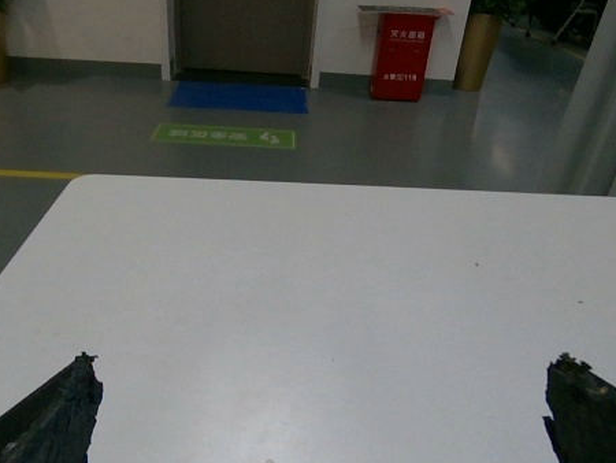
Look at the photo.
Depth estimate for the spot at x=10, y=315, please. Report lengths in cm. Around 44.1 cm.
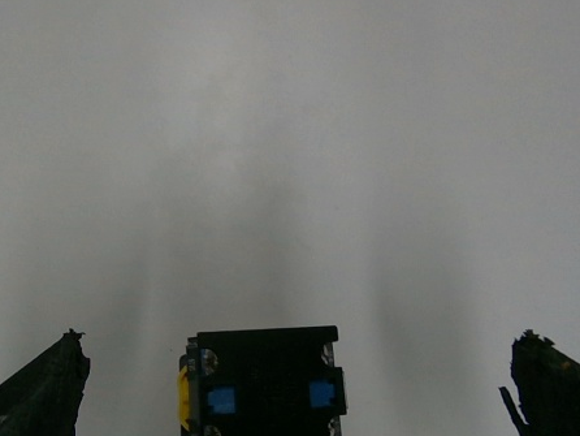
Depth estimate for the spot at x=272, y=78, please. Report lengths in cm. Around 22.9 cm.
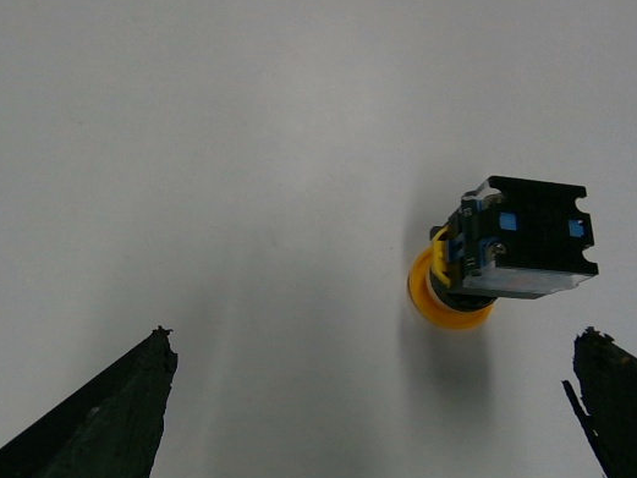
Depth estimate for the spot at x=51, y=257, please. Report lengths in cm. Around 19.8 cm.
